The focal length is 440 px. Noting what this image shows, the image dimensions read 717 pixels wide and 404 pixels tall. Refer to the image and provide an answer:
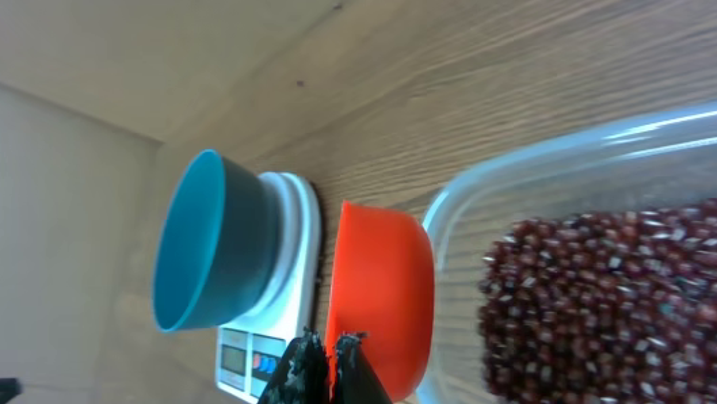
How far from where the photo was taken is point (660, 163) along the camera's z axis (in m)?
0.150

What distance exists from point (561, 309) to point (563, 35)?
16.6 cm

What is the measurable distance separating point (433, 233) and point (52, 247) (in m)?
1.069

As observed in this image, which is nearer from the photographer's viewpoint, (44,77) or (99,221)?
(44,77)

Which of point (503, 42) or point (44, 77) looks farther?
point (44, 77)

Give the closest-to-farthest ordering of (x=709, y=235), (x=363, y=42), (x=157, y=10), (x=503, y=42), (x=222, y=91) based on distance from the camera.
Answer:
(x=709, y=235) → (x=503, y=42) → (x=363, y=42) → (x=157, y=10) → (x=222, y=91)

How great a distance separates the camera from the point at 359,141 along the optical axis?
0.401 m

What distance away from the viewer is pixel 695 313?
164mm

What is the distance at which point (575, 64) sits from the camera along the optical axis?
0.253 meters

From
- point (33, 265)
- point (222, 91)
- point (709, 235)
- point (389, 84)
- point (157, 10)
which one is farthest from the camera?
point (33, 265)

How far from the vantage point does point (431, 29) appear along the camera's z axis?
1.194ft

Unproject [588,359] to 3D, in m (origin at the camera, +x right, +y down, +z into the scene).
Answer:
(0.092, 0.063, 0.179)

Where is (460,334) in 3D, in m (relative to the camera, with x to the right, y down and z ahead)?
(0.060, 0.078, 0.264)

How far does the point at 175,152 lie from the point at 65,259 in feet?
1.211

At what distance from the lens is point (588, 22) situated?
0.833 feet

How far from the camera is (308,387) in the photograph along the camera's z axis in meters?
0.069

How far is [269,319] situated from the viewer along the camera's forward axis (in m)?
0.394

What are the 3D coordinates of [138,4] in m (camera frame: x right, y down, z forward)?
(-0.290, -0.260, 0.563)

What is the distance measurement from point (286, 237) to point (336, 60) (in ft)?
0.700

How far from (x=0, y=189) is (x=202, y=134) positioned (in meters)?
0.497

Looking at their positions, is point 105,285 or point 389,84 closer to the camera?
point 389,84

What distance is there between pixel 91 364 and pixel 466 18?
1119 millimetres

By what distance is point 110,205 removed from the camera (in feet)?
3.441
